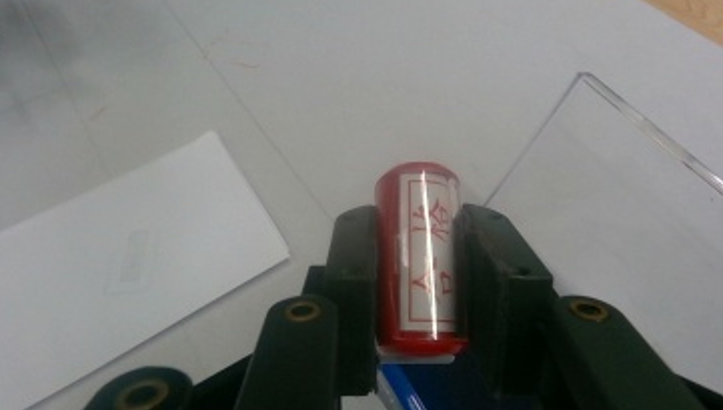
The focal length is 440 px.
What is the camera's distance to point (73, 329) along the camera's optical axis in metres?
0.213

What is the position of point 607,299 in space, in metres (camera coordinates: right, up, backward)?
(0.121, -0.046, -0.207)

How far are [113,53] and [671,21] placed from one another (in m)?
0.415

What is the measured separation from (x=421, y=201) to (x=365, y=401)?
13.0 cm

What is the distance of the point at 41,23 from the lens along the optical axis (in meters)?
0.346

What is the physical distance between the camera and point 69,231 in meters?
0.244

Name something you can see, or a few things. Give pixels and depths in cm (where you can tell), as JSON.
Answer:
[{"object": "clear plastic lid", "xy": [647, 239]}, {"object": "red cylinder stamp", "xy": [419, 259], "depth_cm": 8.9}]

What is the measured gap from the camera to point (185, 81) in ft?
1.006

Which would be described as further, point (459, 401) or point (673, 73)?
point (673, 73)

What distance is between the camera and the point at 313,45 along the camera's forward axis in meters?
0.319

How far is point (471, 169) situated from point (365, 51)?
4.87 inches

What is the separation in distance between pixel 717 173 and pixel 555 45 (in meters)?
0.134

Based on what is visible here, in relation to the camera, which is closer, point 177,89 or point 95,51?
point 177,89

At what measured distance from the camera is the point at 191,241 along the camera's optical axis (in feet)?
0.772

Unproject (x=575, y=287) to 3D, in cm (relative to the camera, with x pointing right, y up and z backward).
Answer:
(10.7, -4.1, -21.1)

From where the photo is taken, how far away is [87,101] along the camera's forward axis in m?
0.301

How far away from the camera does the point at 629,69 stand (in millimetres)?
293

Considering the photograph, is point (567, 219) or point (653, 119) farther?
point (653, 119)
